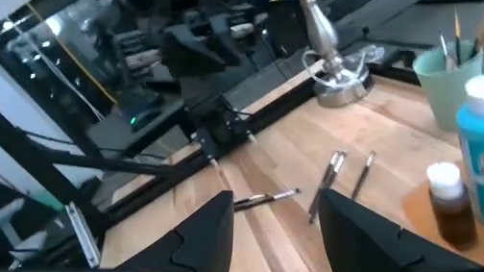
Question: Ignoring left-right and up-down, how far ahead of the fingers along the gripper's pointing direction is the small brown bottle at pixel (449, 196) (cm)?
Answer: 15.4 centimetres ahead.

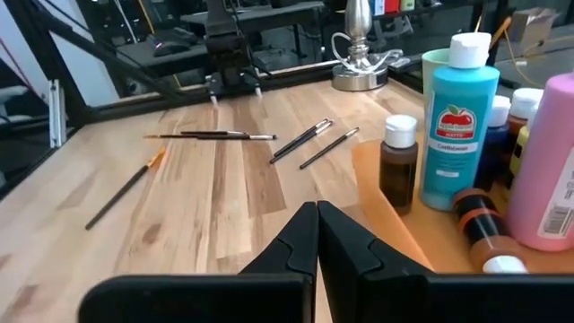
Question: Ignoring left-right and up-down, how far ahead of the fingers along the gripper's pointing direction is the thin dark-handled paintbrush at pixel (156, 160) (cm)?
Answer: 34.9 centimetres ahead.

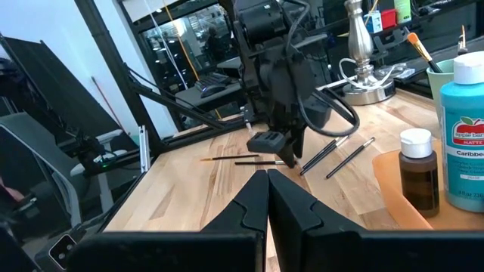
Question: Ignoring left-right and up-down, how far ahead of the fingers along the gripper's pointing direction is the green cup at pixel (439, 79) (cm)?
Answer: 27.2 centimetres ahead.

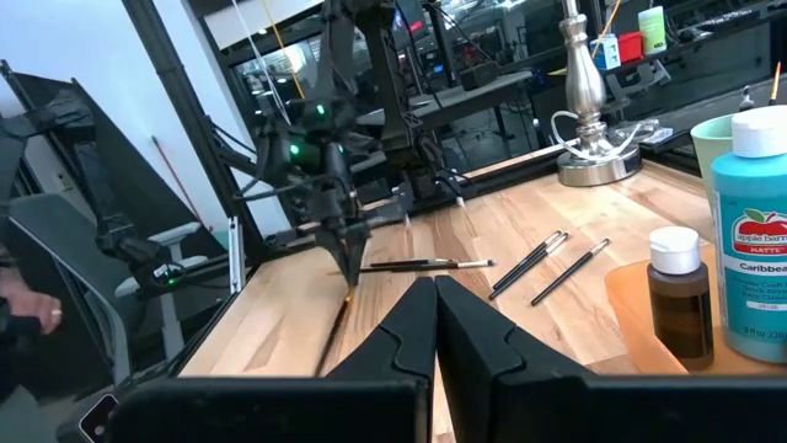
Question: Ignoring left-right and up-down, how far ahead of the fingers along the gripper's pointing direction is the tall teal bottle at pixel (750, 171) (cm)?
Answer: 12.2 centimetres ahead.

